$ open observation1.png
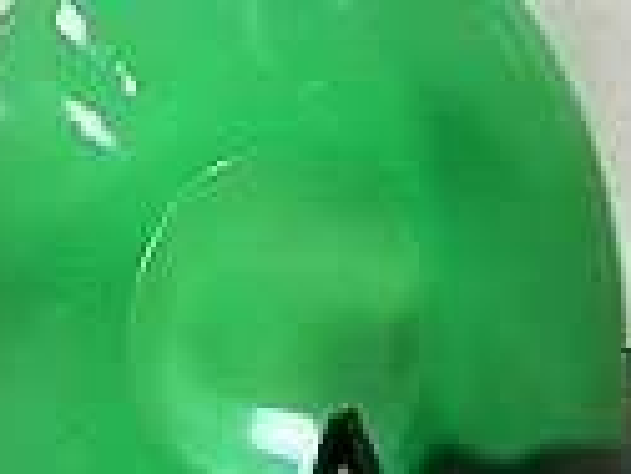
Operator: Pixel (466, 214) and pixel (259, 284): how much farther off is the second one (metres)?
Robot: about 0.078 meters
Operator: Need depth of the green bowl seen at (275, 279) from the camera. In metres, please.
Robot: about 0.191 meters
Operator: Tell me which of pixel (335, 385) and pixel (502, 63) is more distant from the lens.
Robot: pixel (335, 385)
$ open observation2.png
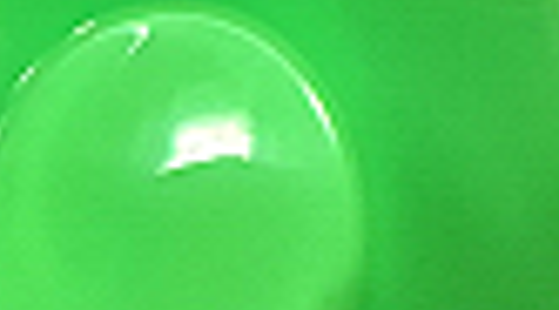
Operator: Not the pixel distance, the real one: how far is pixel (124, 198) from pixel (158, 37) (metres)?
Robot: about 0.050 meters
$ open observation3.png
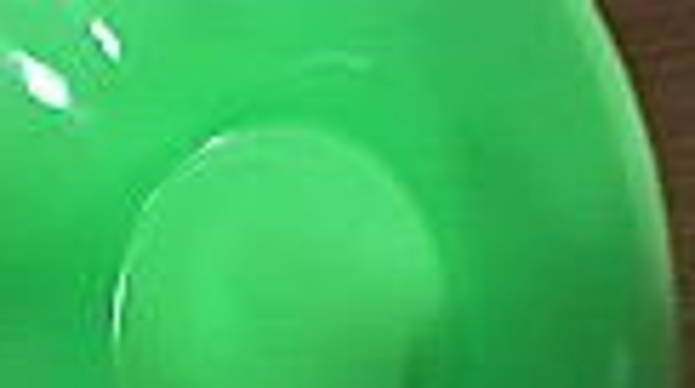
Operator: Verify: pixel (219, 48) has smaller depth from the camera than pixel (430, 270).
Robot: no
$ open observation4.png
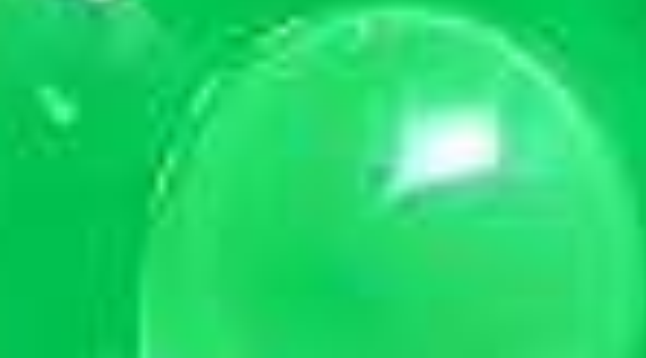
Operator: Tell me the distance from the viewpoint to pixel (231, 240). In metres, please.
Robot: about 0.205 meters
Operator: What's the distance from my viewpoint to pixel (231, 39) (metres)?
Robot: about 0.204 meters
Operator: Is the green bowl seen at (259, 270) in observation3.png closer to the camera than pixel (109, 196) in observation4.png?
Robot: yes
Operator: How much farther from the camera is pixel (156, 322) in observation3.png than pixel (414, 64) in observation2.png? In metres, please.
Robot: 0.078 meters
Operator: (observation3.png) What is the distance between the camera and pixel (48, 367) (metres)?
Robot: about 0.183 meters
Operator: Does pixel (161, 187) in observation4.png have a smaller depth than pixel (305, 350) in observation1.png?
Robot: no
